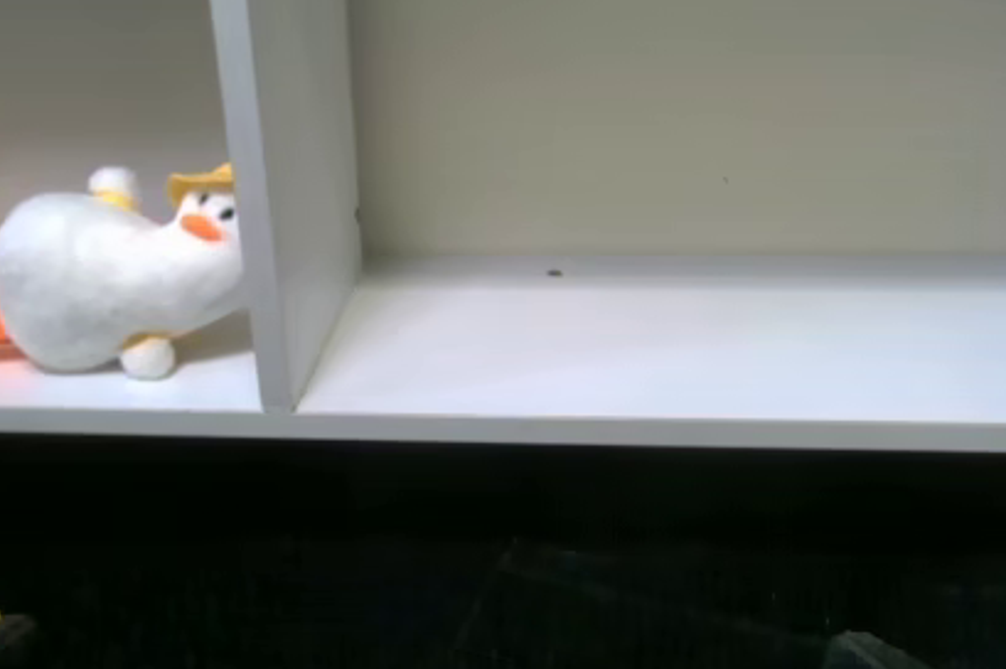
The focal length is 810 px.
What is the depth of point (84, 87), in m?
0.438
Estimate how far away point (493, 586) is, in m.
0.357
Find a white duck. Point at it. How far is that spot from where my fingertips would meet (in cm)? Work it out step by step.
Where the fingertips would meet: at (436, 639), depth ≈ 9.9 cm
White duck: at (111, 284), depth ≈ 33.4 cm
Ahead = object depth - fingertip depth = 33.4 - 9.9 = 23.5 cm
Right of the fingertips ≈ -13.4 cm
Down from the fingertips ≈ -7.5 cm
Distance = sqrt(ahead^2 + right^2 + down^2) = sqrt(23.5^2 + (-13.4)^2 + (-7.5)^2) = 28.1 cm
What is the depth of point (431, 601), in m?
0.350
